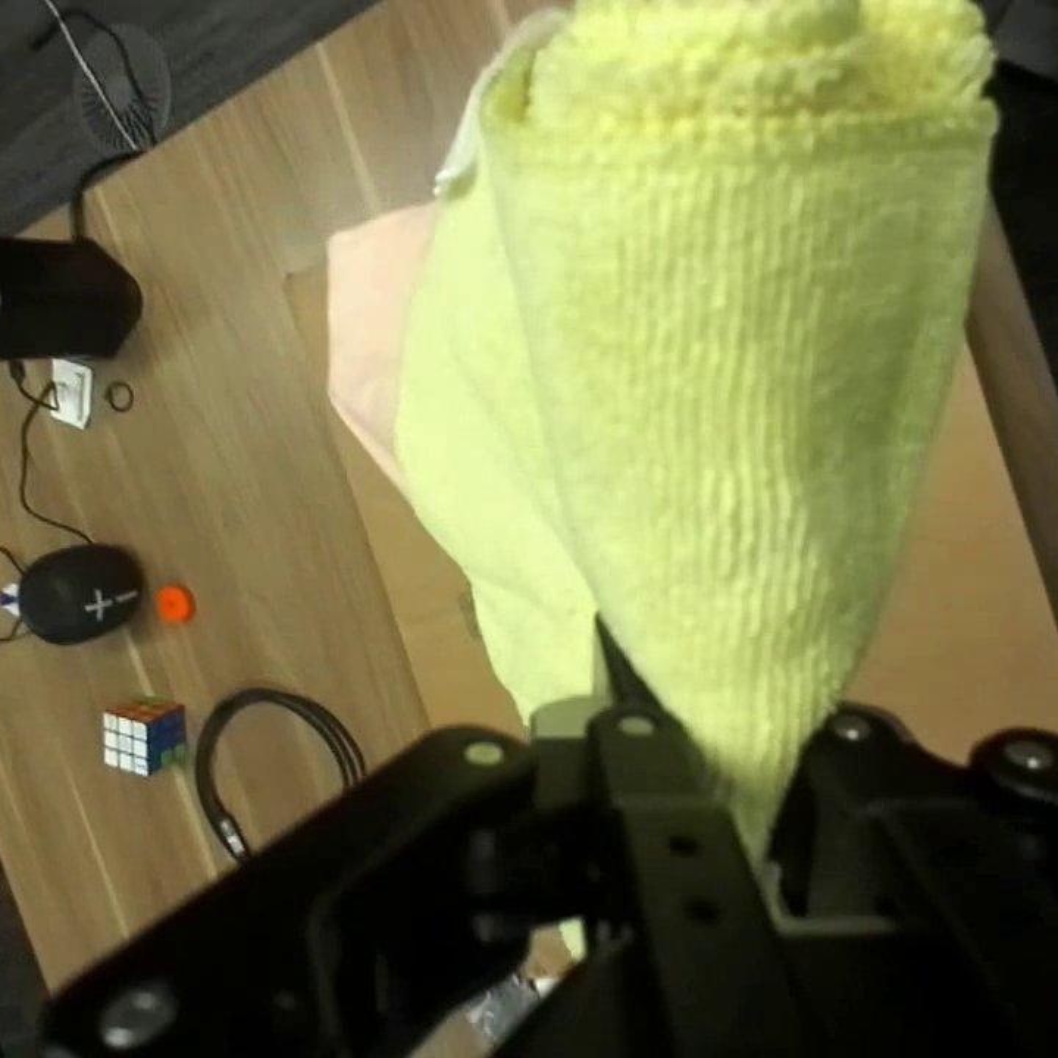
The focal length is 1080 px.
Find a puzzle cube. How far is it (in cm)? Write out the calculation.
Location: (146, 729)
Opposite edges: (103, 738), (185, 738)
Span in pixels = 185 - 103 = 82 px
Physical span ~ 8.1 cm
Depth = focal length * physical span / span in pixels = 1080 * 8.1 / 82 = 106.7 cm
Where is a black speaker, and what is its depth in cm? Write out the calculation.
Location: (21, 299)
Opposite edges: (26, 240), (26, 359)
Span in pixels = 359 - 240 = 119 px
Physical span ~ 10.8 cm
Depth = focal length * physical span / span in pixels = 1080 * 10.8 / 119 = 98.0 cm
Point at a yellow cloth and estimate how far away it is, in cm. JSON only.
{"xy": [688, 306], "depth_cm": 11.6}
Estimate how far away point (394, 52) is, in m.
0.89
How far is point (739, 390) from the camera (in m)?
0.12
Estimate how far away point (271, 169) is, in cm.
96.4
